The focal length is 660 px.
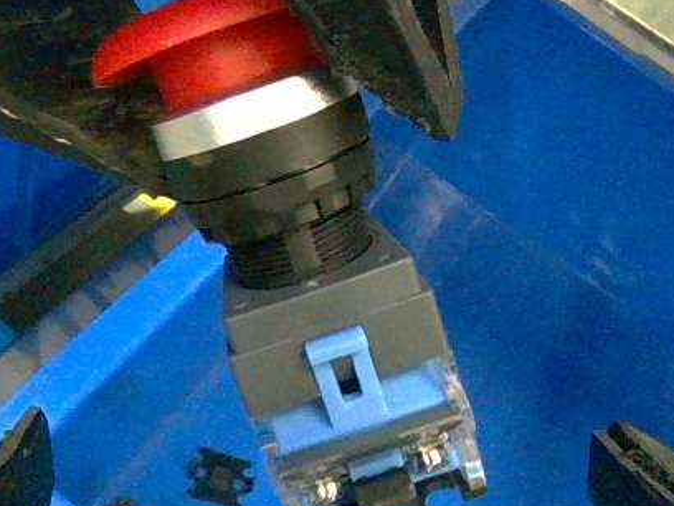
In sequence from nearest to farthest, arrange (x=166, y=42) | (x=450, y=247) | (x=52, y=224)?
(x=166, y=42) < (x=52, y=224) < (x=450, y=247)

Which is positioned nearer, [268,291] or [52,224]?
[268,291]

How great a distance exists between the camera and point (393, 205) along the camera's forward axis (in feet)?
1.78

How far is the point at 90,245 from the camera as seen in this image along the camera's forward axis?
0.41 metres

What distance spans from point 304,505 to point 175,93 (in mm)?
59

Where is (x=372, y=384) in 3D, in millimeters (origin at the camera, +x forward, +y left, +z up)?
(87, -5, -17)

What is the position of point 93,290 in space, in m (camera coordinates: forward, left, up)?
(0.391, 0.150, -0.023)

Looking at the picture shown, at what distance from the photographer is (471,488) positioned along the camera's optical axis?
0.10 meters

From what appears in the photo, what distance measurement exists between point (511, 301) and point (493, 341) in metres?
0.05

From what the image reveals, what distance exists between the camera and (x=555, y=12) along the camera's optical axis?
18.71 inches

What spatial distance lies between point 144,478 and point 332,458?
10.57 inches

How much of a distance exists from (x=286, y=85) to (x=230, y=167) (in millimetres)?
11

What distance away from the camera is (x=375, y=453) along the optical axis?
0.297ft

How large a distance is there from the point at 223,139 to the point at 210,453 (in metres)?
0.30

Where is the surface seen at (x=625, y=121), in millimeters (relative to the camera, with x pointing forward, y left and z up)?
(498, -203, 93)

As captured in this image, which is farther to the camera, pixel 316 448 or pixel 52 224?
pixel 52 224

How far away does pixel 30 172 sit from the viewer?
333 millimetres

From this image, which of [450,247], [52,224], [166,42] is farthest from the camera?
[450,247]

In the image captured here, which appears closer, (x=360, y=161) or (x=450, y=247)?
(x=360, y=161)

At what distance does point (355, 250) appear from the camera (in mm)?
88

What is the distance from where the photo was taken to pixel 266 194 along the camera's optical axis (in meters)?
0.08

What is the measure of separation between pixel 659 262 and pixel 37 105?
548mm

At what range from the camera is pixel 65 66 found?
8.5 centimetres
